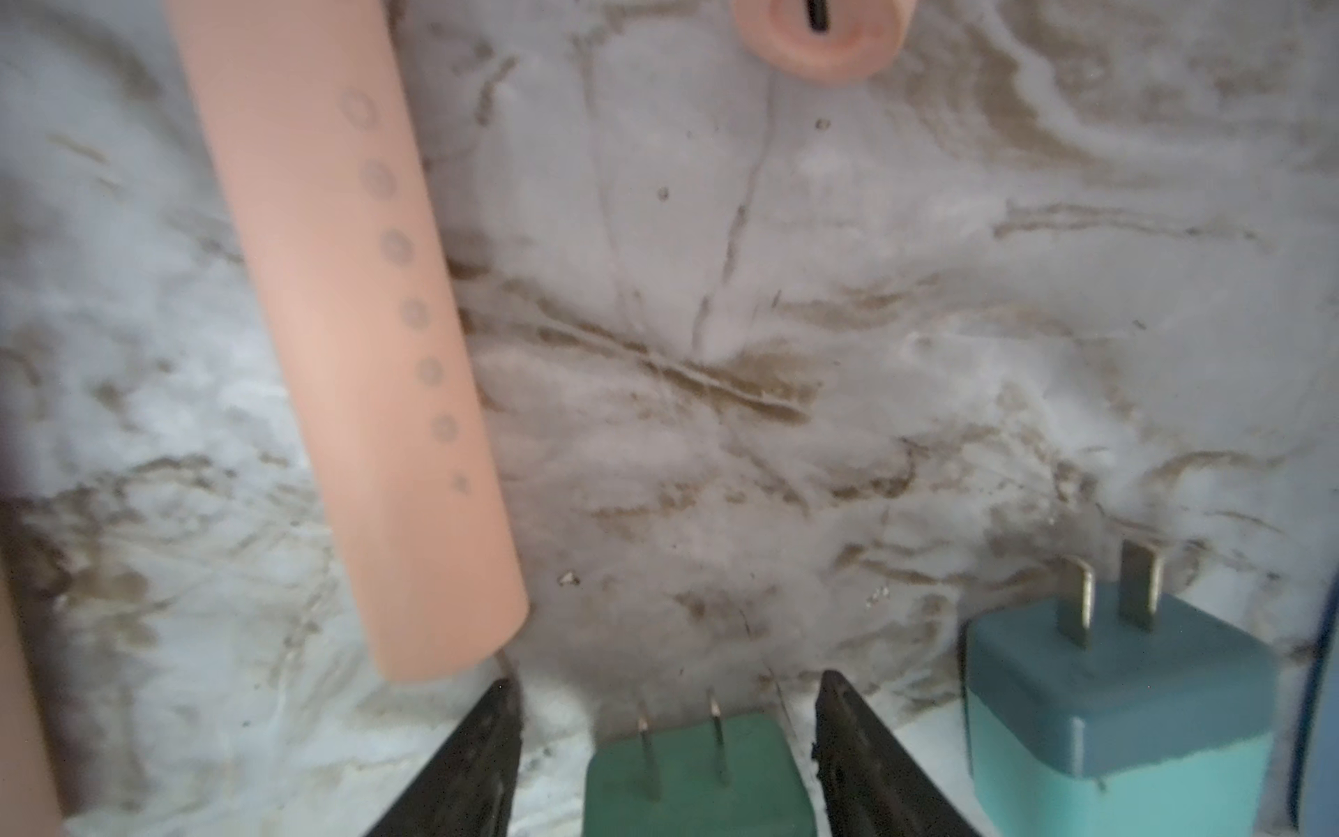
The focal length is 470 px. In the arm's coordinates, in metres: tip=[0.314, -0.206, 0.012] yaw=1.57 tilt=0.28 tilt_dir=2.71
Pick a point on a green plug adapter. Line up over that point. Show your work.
Green plug adapter: at (696, 783)
Spot straight below the gripper: (661, 694)
Error right in the picture ~ 0.005 m
Error up in the picture ~ -0.007 m
Picture right, in the arm's axes = (cos(yaw), sin(yaw)) = (cos(1.57), sin(1.57)) = (0.001, 1.000)
Picture up, in the arm's axes = (-sin(yaw), cos(yaw)) = (-1.000, 0.001)
Move = error right * picture right + error up * picture up = 0.005 * (0.001, 1.000) + (-0.007) * (-1.000, 0.001) = (0.007, 0.005) m
Goal = tip + move = (0.314, -0.206) + (0.007, 0.005) = (0.321, -0.201) m
Length of the move = sqrt(0.007**2 + 0.005**2) = 0.009 m
Lined up before the move (within 0.02 m)? 0.009 < 0.02, so yes
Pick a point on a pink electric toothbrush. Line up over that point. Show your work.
Pink electric toothbrush: at (363, 326)
Spot straight below the gripper: (661, 694)
Error right in the picture ~ -0.039 m
Error up in the picture ~ 0.070 m
Picture right, in the arm's axes = (cos(yaw), sin(yaw)) = (cos(1.57), sin(1.57)) = (0.001, 1.000)
Picture up, in the arm's axes = (-sin(yaw), cos(yaw)) = (-1.000, 0.001)
Move = error right * picture right + error up * picture up = -0.039 * (0.001, 1.000) + 0.070 * (-1.000, 0.001) = (-0.070, -0.039) m
Goal = tip + move = (0.314, -0.206) + (-0.070, -0.039) = (0.244, -0.245) m
Length of the move = sqrt((-0.070)**2 + (-0.039)**2) = 0.080 m
Lined up before the move (within 0.02 m)? 0.080 >= 0.02, so no
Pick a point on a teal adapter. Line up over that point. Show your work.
Teal adapter: at (1116, 696)
Spot straight below the gripper: (661, 694)
Error right in the picture ~ 0.074 m
Error up in the picture ~ 0.012 m
Picture right, in the arm's axes = (cos(yaw), sin(yaw)) = (cos(1.57), sin(1.57)) = (0.001, 1.000)
Picture up, in the arm's axes = (-sin(yaw), cos(yaw)) = (-1.000, 0.001)
Move = error right * picture right + error up * picture up = 0.074 * (0.001, 1.000) + 0.012 * (-1.000, 0.001) = (-0.012, 0.074) m
Goal = tip + move = (0.314, -0.206) + (-0.012, 0.074) = (0.302, -0.132) m
Length of the move = sqrt((-0.012)**2 + 0.074**2) = 0.075 m
Lined up before the move (within 0.02 m)? 0.075 >= 0.02, so no
